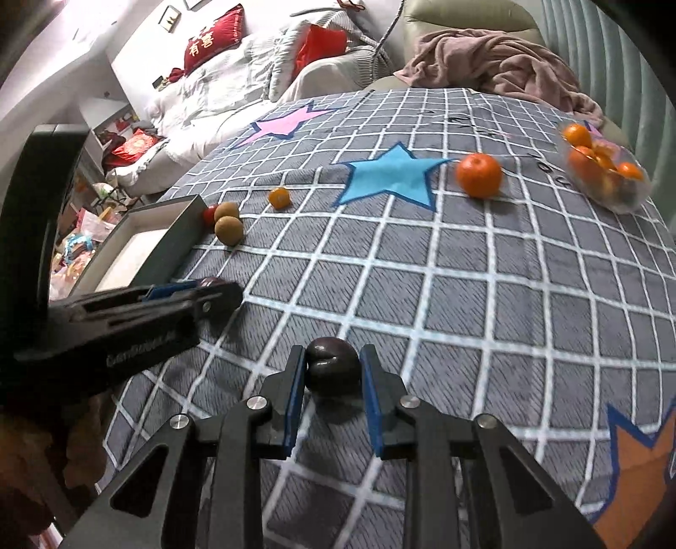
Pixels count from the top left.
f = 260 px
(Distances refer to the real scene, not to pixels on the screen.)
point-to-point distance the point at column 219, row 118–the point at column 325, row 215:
1.508 metres
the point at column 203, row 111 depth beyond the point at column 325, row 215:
1.323 metres
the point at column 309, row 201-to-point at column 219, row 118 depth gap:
0.959 metres
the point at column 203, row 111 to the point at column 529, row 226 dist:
2.263 metres
